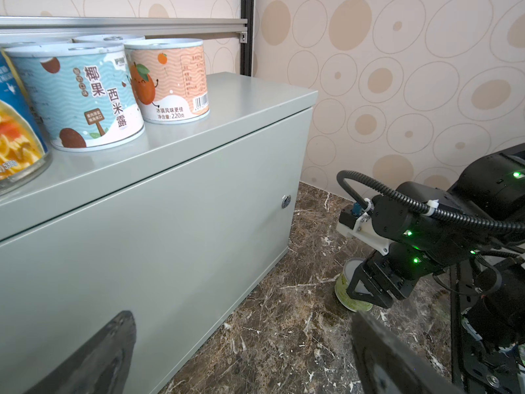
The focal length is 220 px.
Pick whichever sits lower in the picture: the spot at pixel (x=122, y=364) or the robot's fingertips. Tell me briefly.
In the picture, the spot at pixel (x=122, y=364) appears lower than the robot's fingertips.
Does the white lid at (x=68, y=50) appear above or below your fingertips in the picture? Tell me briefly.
The white lid at (x=68, y=50) appears above the fingertips in the picture.
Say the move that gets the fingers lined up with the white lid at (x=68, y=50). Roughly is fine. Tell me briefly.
Jog 11 cm left and 10 cm up.
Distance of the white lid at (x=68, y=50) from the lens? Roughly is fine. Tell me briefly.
About 14 cm from the camera.
